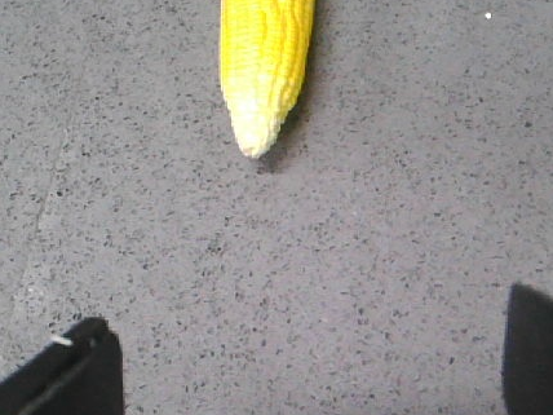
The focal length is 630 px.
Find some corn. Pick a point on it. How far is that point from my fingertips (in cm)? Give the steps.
Where the fingertips would meet: pixel (321, 358), depth ≈ 11.7 cm
Corn: pixel (266, 10), depth ≈ 31.4 cm
Ahead = object depth - fingertip depth = 31.4 - 11.7 = 19.7 cm
Right of the fingertips ≈ -2.2 cm
Down from the fingertips ≈ -11.7 cm
Total distance = sqrt(ahead^2 + right^2 + down^2) = sqrt(19.7^2 + (-2.2)^2 + (-11.7)^2) = 23.0 cm
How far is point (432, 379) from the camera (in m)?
0.254
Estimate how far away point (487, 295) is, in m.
0.273
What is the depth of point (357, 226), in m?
0.293
